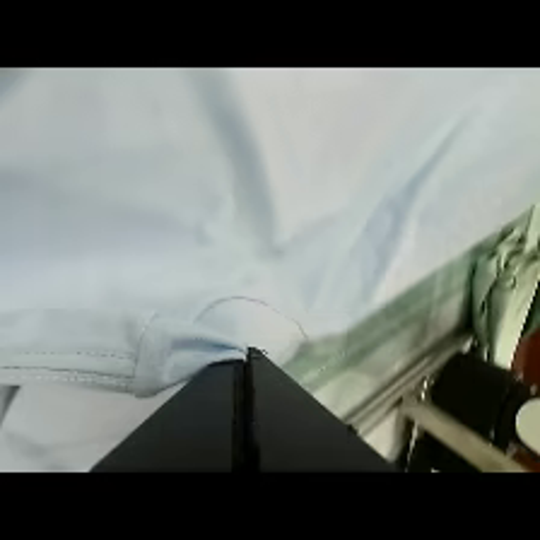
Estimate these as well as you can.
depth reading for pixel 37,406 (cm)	25.4
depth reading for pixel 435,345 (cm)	65.2
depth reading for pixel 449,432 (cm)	56.8
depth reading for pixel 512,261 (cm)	72.5
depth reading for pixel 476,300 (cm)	69.9
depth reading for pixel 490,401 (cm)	60.9
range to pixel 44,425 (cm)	26.1
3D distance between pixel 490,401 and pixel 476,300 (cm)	13.9
